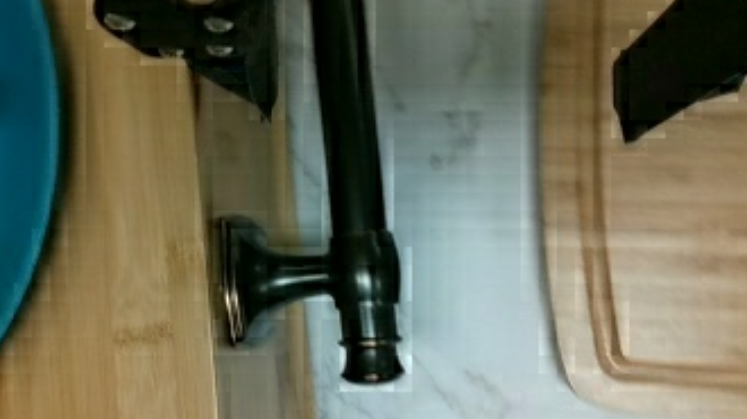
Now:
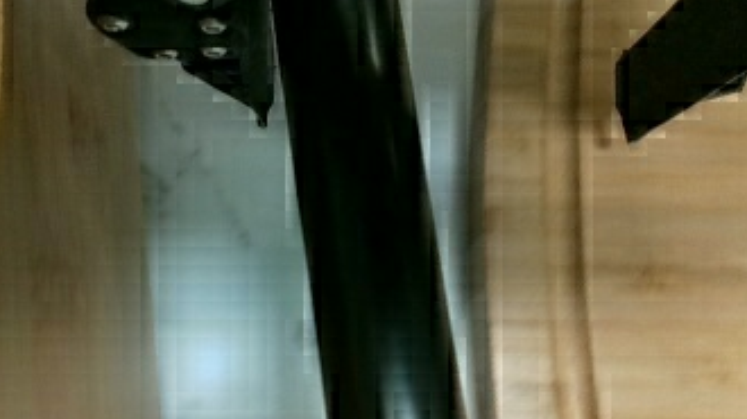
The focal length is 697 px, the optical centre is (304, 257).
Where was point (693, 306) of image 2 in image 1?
[666, 140]
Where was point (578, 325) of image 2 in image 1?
[594, 152]
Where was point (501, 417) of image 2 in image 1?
[544, 203]
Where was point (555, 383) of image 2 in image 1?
[577, 185]
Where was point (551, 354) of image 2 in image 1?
[576, 168]
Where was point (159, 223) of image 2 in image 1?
hidden
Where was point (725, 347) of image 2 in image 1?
[683, 163]
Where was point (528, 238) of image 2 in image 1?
[568, 103]
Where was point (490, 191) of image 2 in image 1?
[547, 75]
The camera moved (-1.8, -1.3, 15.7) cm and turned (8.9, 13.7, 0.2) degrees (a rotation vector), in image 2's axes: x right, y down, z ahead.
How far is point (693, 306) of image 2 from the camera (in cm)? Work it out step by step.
Match in image 1: (666, 140)
Lens distortion: small
Corrected for the turn = (666, 140) rotated by (-8.9, -13.7, -0.2) degrees = (471, 254)
Disparity in x = 471 - 693 = -222 px
Pixels from centre = 471 - 304 = 167 px
Depth = (focal length × move right - pixels from centre × move ahead) / disparity = (697 × (-1.8) - 167 × 15.7) / (-222) = (-1254.6 - 2621.9) / (-222) = -3876.5 / (-222) = 17.5 cm
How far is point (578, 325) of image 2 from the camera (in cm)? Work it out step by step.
Match in image 1: (594, 152)
Lens distortion: small
Corrected for the turn = (594, 152) rotated by (-8.9, -13.7, -0.2) degrees = (411, 264)
Disparity in x = 411 - 578 = -167 px
Pixels from centre = 411 - 304 = 107 px
Depth = (focal length × move right - pixels from centre × move ahead) / disparity = (697 × (-1.8) - 107 × 15.7) / (-167) = (-1254.6 - 1679.9) / (-167) = -2934.5 / (-167) = 17.6 cm
